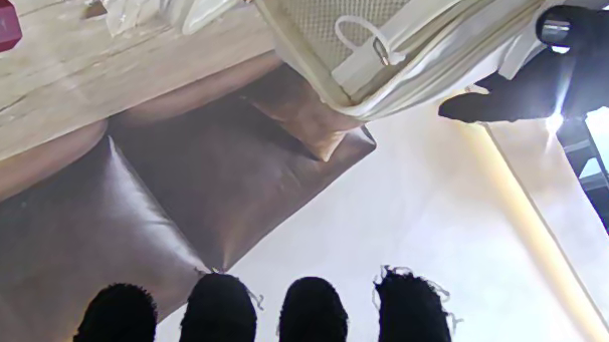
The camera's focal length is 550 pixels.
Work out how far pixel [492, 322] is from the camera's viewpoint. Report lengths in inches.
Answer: 37.7 inches
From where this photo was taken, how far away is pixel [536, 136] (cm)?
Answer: 130.6 centimeters
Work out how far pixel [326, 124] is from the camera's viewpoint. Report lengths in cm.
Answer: 88.6 centimeters
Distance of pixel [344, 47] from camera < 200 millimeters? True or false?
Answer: false
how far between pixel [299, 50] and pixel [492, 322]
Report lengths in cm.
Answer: 76.8 centimeters
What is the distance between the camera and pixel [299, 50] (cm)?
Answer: 35.6 centimeters
